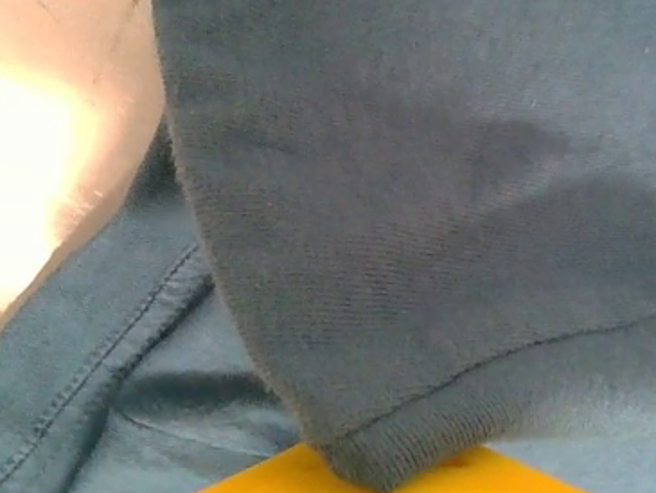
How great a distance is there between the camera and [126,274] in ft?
0.422

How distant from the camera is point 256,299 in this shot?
99mm

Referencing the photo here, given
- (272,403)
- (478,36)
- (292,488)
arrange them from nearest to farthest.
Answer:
1. (292,488)
2. (478,36)
3. (272,403)

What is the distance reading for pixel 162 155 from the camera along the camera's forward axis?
0.399ft

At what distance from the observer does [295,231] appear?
10.6 centimetres

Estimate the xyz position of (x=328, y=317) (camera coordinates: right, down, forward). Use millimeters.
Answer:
(0, 10, 97)

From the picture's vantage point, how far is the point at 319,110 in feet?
0.385

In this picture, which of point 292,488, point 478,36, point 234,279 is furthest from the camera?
point 478,36

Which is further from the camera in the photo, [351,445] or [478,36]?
[478,36]

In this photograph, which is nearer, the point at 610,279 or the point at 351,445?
the point at 351,445

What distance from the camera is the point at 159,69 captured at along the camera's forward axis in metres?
0.122

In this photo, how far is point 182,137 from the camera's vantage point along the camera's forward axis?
0.111 meters

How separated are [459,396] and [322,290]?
24 mm

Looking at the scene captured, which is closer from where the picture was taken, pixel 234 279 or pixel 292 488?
pixel 292 488

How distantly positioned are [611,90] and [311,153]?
5.9 cm

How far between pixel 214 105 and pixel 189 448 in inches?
2.74

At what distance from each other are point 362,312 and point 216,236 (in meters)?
0.024

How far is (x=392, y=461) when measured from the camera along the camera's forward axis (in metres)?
0.078

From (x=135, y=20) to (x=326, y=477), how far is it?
81mm

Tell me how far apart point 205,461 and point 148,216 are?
2.04 inches

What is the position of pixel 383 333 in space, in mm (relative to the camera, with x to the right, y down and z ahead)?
(8, 12, 97)

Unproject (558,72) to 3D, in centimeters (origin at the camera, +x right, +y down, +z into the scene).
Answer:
(4.2, -3.2, 12.5)

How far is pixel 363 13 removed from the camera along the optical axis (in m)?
0.118
